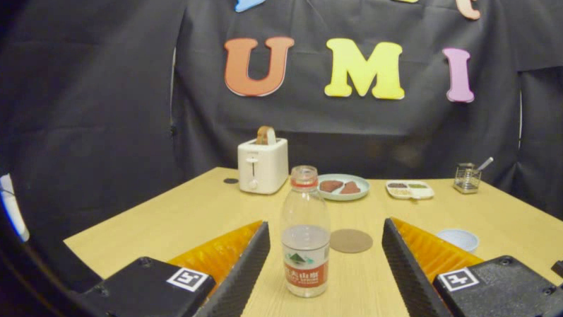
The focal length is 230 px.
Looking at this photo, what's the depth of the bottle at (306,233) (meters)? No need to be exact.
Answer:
Around 0.24 m.
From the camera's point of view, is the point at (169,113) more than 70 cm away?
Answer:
yes
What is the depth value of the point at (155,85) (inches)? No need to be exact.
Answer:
It's roughly 35 in from the lens.
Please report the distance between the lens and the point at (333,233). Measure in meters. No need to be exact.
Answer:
I'd say 0.47 m.
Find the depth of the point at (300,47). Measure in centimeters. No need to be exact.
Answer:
89 cm from the camera.
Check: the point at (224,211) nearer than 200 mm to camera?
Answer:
no
